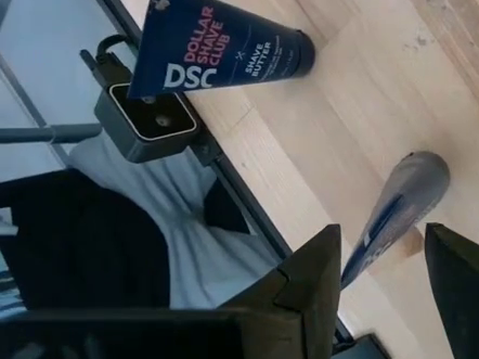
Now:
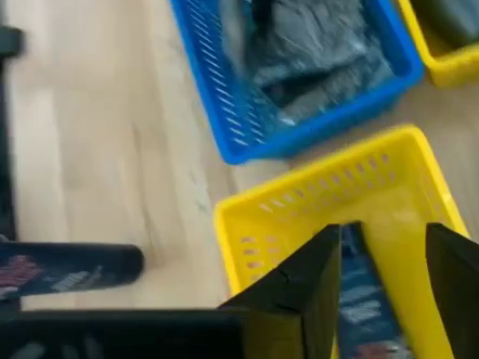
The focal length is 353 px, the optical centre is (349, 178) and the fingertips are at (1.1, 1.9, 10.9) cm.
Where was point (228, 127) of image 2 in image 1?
out of view
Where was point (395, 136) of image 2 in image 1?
out of view
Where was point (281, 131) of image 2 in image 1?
out of view
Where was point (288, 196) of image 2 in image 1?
out of view
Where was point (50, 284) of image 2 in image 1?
[243, 65]
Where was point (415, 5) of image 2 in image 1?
out of view
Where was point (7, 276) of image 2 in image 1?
[202, 49]
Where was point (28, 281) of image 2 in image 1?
[220, 59]
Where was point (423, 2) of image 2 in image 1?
out of view
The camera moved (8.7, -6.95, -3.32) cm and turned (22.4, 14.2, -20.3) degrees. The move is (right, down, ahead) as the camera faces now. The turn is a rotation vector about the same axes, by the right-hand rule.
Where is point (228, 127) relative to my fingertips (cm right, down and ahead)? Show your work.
In image 1: out of view, so can't triangulate
Estimated depth ~ 19.7 cm
Right of the camera = (x - centre x) * depth / focal length = (228 - 349) * 19.7 / 353 = -6.8 cm
Down from the camera = (y - centre y) * depth / focal length = (127 - 178) * 19.7 / 353 = -2.8 cm
From the fingertips = (right, down, depth) - fingertips = (-6.8, -2.8, 19.7) - (1.1, 1.9, 10.9) = (-7.9, -4.7, 8.8) cm
Between the fingers? no
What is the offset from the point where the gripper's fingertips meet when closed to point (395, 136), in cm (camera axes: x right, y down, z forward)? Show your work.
In image 1: out of view, so can't triangulate
Estimated depth ~ 17.0 cm
Right of the camera = (x - centre x) * depth / focal length = (395 - 349) * 17.0 / 353 = 2.2 cm
Down from the camera = (y - centre y) * depth / focal length = (136 - 178) * 17.0 / 353 = -2.0 cm
From the fingertips = (right, down, depth) - fingertips = (2.2, -2.0, 17.0) - (1.1, 1.9, 10.9) = (1.1, -3.9, 6.1) cm
Between the fingers? no
